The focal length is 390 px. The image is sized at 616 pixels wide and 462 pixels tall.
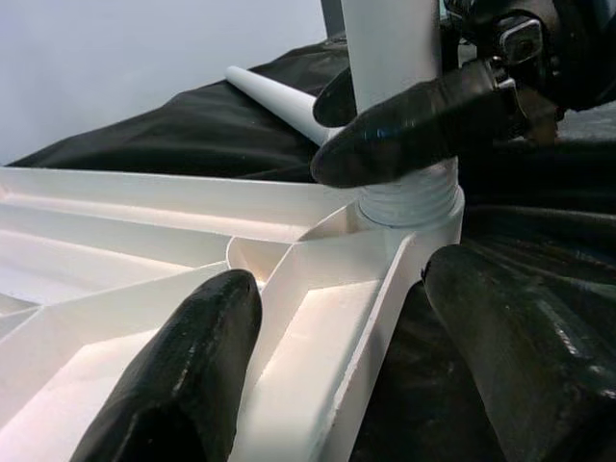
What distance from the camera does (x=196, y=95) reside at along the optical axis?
484 millimetres

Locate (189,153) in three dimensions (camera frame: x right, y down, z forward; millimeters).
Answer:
(-108, -66, 345)

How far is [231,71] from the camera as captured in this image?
51.0cm

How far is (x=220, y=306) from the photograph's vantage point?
0.077 meters

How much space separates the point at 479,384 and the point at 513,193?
17.3 centimetres

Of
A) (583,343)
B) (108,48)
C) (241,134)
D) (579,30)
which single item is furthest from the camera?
(108,48)

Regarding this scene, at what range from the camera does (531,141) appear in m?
0.139

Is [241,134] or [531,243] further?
[241,134]

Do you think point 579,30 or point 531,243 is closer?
point 579,30

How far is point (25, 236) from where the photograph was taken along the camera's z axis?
0.308 metres

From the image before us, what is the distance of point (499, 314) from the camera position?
0.073 meters

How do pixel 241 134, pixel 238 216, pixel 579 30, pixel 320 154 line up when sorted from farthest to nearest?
1. pixel 241 134
2. pixel 238 216
3. pixel 320 154
4. pixel 579 30

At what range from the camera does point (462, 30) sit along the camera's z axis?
14.4cm

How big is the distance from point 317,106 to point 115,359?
16.9cm

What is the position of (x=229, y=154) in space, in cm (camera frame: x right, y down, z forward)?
(-7.0, -6.2, 33.2)

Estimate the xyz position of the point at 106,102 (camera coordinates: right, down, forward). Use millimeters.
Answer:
(-274, -168, 521)

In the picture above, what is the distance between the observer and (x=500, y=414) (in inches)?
2.89

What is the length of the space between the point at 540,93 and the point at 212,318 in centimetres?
13.7

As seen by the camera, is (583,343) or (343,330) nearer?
(583,343)

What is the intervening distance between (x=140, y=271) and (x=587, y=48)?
9.60 inches

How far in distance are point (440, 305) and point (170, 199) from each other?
0.768ft

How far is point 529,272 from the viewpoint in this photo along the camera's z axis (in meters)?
0.186
